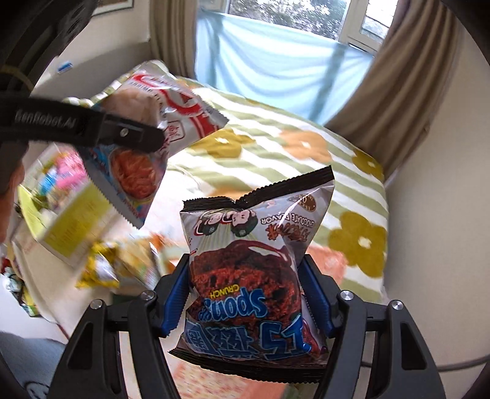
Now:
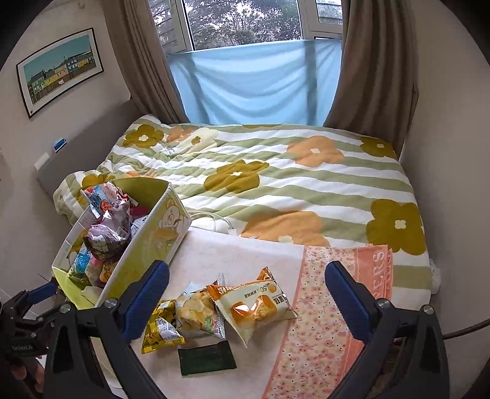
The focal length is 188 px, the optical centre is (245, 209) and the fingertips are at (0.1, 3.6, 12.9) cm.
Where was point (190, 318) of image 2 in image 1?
[127, 262]
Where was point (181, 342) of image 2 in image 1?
[114, 286]
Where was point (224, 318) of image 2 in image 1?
[158, 270]
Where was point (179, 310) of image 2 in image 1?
[120, 251]
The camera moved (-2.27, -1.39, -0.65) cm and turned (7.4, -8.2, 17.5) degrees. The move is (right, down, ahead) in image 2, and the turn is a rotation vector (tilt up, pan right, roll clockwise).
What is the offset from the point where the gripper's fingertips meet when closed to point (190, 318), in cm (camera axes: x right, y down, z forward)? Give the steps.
Match in image 1: (127, 262)
Lens distortion: too large to triangulate
Depth by eye ≈ 24.2 cm
Right of the camera ≈ -8.2 cm
Down from the camera ≈ 16.5 cm
Offset = (right, down, depth) - fingertips = (-8.2, 16.5, 24.2) - (0.1, 3.6, 12.9) = (-8.3, 12.9, 11.3) cm
Would the fingertips close on that exact spot? no
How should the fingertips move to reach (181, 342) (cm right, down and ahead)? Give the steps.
Match in image 1: (114, 286)
Lens distortion: too large to triangulate
Depth by eye ≈ 23.4 cm
Right of the camera ≈ -10.2 cm
Down from the camera ≈ 21.4 cm
Offset = (right, down, depth) - fingertips = (-10.2, 21.4, 23.4) - (0.1, 3.6, 12.9) = (-10.3, 17.8, 10.5) cm
Would the fingertips close on that exact spot? no
